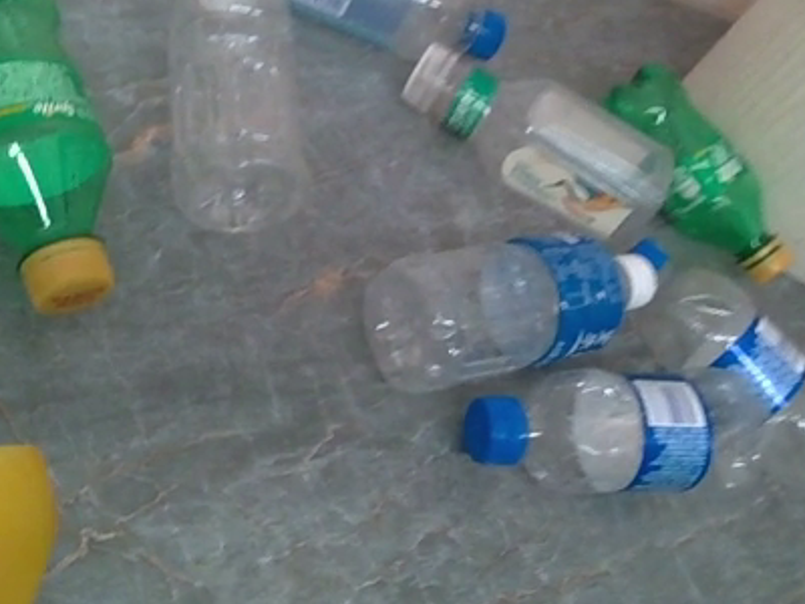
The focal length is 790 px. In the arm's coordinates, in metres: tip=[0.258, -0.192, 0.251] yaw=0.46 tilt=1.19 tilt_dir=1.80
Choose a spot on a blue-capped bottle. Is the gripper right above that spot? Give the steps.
Blue-capped bottle: pixel (614, 431)
Spot straight below the gripper: below the image
Offset right in the image ≈ 0.192 m
Offset up in the image ≈ 0.106 m
Image right, in the arm's axes = (cos(yaw), sin(yaw)) = (cos(0.46), sin(0.46)) = (0.896, 0.444)
Image up, in the arm's axes = (-sin(yaw), cos(yaw)) = (-0.444, 0.896)
Move = offset right × image right + offset up × image up = 0.192 × (0.896, 0.444) + 0.106 × (-0.444, 0.896) = (0.125, 0.180) m
Goal = tip + move = (0.258, -0.192) + (0.125, 0.180) = (0.383, -0.012) m
Distance to move = √(0.125² + 0.180²) = 0.219 m
Lined up (within 0.02 m)? 0.219 ≥ 0.02, so no
